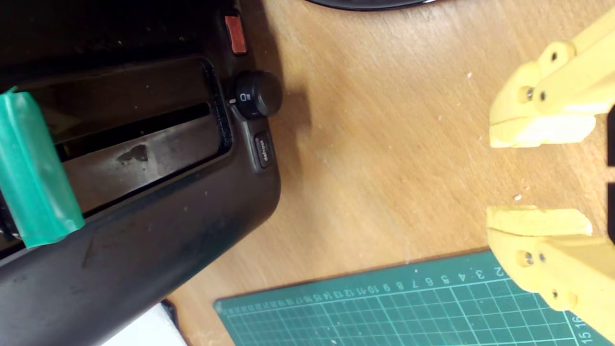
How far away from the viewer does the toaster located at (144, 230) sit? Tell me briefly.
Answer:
0.212 m from the camera.
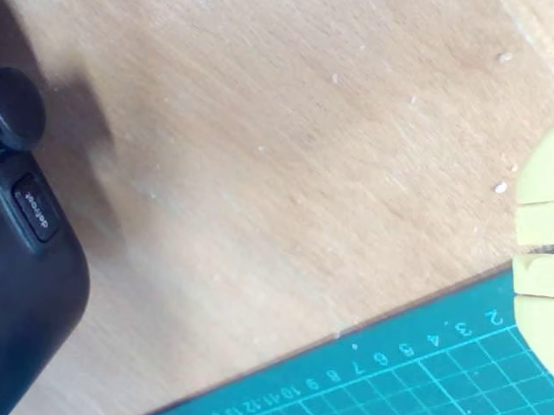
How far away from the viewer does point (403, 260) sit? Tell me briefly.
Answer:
0.307 m from the camera.
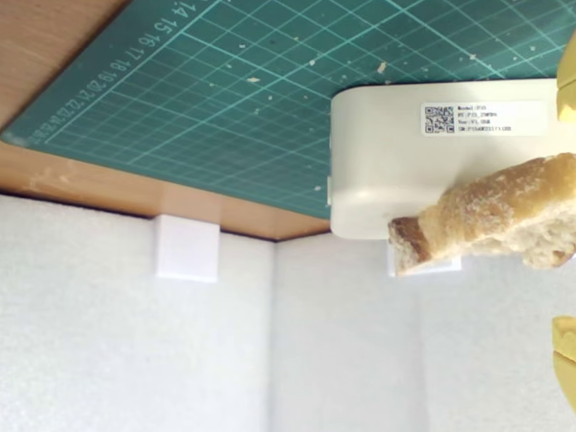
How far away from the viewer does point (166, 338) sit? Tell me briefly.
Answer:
0.537 m from the camera.
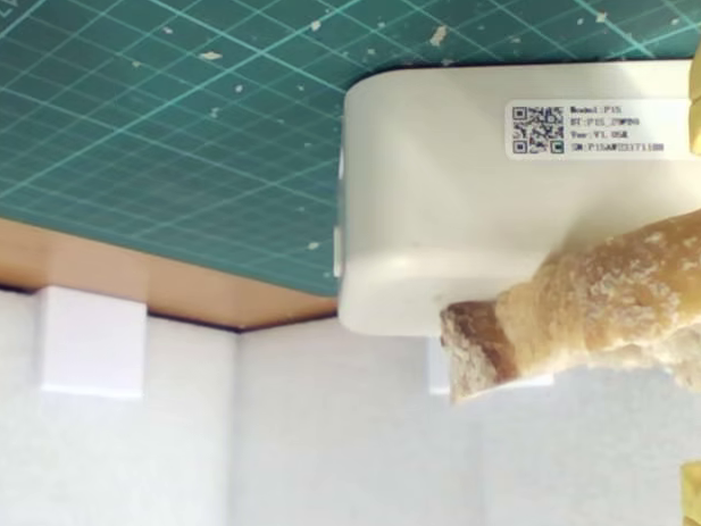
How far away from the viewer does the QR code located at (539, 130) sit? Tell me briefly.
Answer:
0.249 m from the camera.
